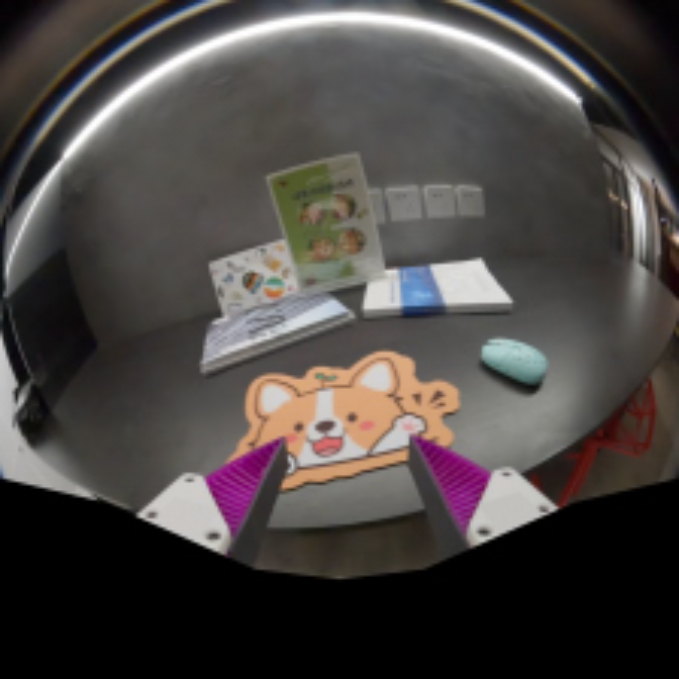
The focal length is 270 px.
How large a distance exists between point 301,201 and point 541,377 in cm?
56.0

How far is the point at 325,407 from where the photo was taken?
321 mm

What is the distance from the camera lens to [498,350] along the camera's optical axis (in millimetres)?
310

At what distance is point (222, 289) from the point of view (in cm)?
62.6

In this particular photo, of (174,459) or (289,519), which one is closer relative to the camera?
(289,519)

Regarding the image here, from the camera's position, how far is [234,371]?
43.3cm

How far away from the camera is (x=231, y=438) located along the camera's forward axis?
30.1cm

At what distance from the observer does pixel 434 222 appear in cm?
63.8

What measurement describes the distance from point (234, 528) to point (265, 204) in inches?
26.59

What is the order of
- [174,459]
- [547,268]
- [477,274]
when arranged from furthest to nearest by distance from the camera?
[547,268]
[477,274]
[174,459]

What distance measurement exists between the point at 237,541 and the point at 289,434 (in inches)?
9.22

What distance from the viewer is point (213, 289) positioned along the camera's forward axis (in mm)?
686

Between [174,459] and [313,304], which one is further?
[313,304]

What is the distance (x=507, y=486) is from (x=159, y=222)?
2.799ft

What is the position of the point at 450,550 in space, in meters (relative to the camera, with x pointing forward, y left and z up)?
(0.064, -0.039, -0.075)

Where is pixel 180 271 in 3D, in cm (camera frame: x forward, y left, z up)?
(64.5, 45.9, 19.4)

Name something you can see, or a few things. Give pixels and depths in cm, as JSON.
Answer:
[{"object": "small light-teal mouse", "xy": [513, 362], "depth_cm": 28.7}, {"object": "white-and-blue book", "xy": [444, 289], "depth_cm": 51.1}, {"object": "booklet", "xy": [268, 322], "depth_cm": 54.6}]

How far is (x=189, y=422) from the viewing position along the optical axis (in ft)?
1.091
